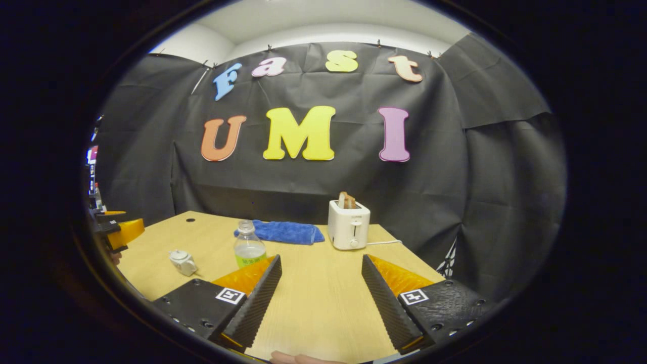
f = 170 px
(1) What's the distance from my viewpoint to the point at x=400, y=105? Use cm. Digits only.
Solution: 66.1
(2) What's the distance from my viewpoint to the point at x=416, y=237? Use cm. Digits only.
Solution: 69.6
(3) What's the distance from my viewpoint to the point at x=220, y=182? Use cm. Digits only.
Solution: 79.5
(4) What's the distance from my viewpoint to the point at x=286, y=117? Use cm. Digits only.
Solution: 75.9
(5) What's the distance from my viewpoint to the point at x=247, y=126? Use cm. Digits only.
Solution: 79.0
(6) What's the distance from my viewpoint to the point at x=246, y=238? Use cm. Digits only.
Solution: 25.8
